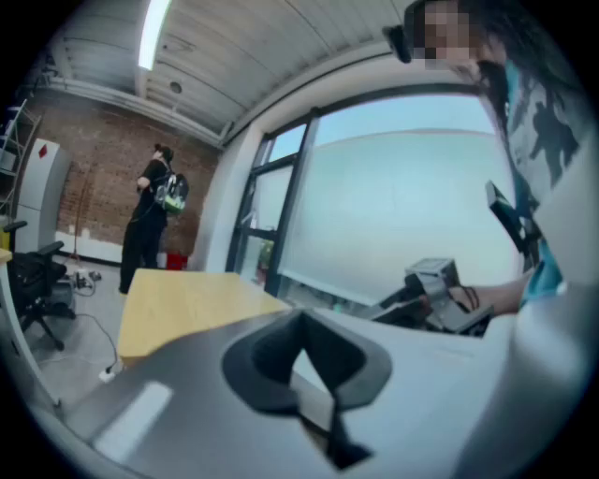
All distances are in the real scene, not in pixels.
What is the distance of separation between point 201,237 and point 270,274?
65.25 inches

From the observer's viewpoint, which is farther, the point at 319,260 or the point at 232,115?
the point at 232,115

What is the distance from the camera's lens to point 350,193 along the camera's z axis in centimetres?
100.4

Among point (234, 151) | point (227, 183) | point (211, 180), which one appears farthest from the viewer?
point (211, 180)

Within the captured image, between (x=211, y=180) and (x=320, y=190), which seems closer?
(x=320, y=190)

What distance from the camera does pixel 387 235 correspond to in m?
0.802

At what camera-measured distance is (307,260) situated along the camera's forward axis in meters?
1.148

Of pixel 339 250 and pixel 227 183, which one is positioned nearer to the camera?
pixel 339 250

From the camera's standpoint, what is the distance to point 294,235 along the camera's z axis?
4.193ft

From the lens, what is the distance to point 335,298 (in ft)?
3.351

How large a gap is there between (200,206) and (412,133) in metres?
3.222

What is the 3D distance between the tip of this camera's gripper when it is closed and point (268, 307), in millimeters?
556

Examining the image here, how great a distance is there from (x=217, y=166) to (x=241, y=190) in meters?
1.309

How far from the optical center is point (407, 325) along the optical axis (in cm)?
14.9

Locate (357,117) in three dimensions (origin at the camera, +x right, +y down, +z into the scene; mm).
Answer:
(545, -1184, 1057)

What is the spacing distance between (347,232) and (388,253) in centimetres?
31.3

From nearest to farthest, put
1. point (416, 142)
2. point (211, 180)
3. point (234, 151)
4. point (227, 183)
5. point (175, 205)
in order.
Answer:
point (416, 142)
point (175, 205)
point (227, 183)
point (234, 151)
point (211, 180)

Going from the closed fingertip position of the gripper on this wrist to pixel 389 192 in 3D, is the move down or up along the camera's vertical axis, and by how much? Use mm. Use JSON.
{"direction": "up", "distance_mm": 369}

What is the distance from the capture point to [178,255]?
1550mm

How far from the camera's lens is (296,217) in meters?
1.299

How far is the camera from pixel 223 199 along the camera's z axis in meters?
1.675

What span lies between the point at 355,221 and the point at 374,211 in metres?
0.149

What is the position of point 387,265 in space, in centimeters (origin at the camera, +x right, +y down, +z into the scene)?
(52.9, 15.9, 78.0)

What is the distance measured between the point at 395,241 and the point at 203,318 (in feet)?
3.313

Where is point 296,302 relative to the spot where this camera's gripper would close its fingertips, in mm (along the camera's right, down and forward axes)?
(-48, 521, 1103)

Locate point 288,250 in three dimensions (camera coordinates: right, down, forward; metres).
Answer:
(-0.109, 0.099, 1.281)

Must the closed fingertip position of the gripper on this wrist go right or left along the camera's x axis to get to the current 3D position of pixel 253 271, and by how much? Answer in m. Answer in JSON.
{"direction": "left", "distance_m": 0.626}
